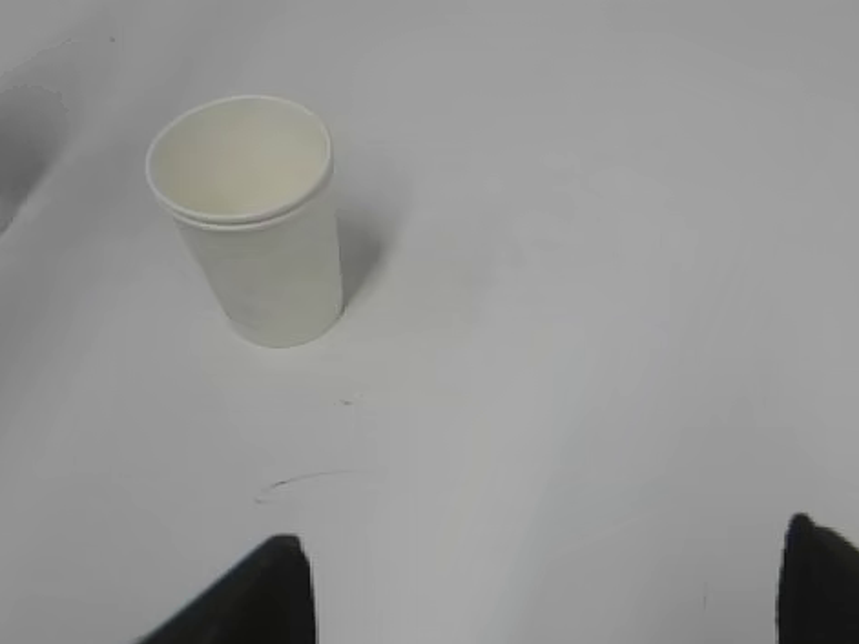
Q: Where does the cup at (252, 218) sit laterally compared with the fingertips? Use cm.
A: 10.5 centimetres left
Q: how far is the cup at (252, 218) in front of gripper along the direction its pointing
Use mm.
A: 235 millimetres
